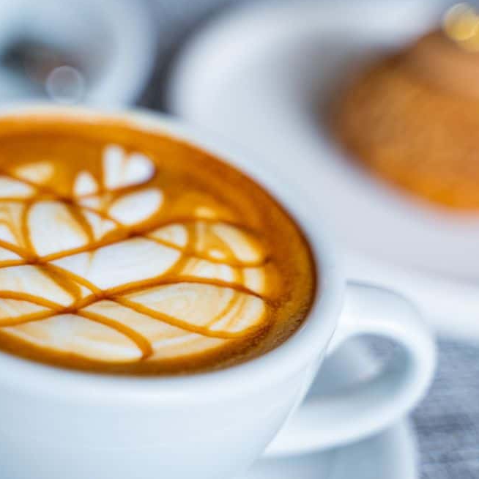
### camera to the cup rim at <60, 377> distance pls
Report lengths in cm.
approx. 23.0 cm

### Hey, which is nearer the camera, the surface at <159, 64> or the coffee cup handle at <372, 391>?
the coffee cup handle at <372, 391>

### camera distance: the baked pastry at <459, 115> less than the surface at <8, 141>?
no

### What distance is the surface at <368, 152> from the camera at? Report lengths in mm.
approx. 431 mm

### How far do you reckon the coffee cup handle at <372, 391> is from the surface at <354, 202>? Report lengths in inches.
approx. 5.5 in

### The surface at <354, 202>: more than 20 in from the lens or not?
no

